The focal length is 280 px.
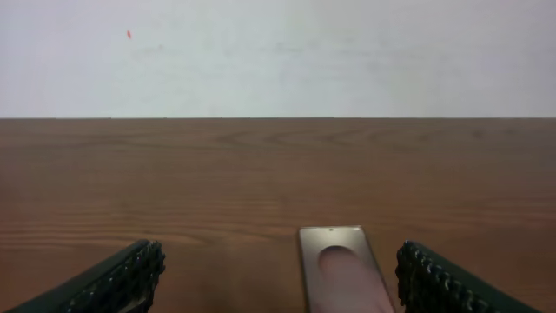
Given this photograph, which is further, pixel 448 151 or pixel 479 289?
pixel 448 151

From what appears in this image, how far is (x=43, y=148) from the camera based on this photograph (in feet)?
1.576

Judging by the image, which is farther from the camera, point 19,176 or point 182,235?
point 19,176

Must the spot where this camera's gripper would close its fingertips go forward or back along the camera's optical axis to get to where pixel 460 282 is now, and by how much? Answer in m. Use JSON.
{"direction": "back", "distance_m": 0.029}

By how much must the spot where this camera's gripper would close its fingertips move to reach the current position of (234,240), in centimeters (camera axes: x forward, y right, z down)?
(22.6, -5.1, 6.1)

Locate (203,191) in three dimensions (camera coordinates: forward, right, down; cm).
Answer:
(39.5, -10.7, 4.9)

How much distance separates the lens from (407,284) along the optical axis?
92 mm

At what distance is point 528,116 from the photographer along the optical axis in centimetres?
69.6

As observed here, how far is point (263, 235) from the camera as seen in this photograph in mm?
330

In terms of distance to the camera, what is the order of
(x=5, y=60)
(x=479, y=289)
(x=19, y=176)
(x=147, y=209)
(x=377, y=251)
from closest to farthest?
(x=479, y=289) → (x=377, y=251) → (x=147, y=209) → (x=19, y=176) → (x=5, y=60)

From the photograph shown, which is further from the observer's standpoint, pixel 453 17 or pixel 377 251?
pixel 453 17

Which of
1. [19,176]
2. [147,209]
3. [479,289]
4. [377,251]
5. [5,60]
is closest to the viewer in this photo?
[479,289]

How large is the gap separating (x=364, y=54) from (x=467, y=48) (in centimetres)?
22.6

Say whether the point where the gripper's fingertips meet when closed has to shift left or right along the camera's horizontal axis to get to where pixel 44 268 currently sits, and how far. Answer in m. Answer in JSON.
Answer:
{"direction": "left", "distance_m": 0.235}

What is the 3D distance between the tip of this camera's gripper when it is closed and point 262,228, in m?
0.251

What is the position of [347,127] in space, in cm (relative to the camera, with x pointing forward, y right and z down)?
(60.1, 14.1, -6.3)

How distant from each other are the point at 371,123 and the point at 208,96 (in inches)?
14.11

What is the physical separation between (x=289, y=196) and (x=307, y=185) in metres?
0.036

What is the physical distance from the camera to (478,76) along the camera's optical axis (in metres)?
0.627

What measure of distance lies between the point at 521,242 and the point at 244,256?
0.330m

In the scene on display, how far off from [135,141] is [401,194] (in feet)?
1.509

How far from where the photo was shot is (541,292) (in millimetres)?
279

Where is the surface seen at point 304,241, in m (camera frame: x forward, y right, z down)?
(0.313, 0.027, 0.093)

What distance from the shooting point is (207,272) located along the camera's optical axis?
0.283 metres

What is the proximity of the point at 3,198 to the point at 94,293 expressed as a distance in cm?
44.0

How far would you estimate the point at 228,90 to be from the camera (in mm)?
592

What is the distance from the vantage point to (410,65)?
0.601 m
